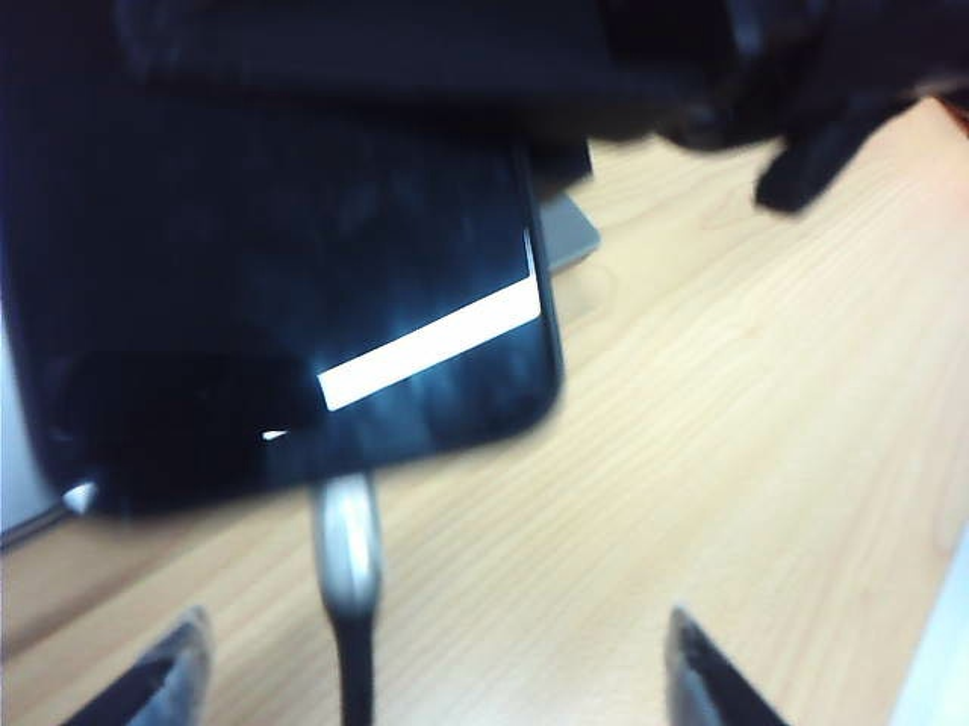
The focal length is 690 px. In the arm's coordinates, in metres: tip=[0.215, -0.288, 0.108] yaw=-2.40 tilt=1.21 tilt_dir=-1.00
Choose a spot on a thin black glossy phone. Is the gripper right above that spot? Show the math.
Thin black glossy phone: pixel (303, 301)
Where the gripper would land: below the picture
Error right in the picture ≈ -0.029 m
Error up in the picture ≈ 0.038 m
Picture right, in the arm's axes = (cos(yaw), sin(yaw)) = (cos(-2.40), sin(-2.40)) = (-0.737, -0.675)
Picture up, in the arm's axes = (-sin(yaw), cos(yaw)) = (0.675, -0.737)
Move = error right × picture right + error up × picture up = -0.029 × (-0.737, -0.675) + 0.038 × (0.675, -0.737) = (0.047, -0.008) m
Target = tip + move = (0.215, -0.288) + (0.047, -0.008) = (0.262, -0.296) m
Distance to move = √(0.047² + (-0.008)²) = 0.048 m
Lined up (within 0.02 m)? 0.048 ≥ 0.02, so no
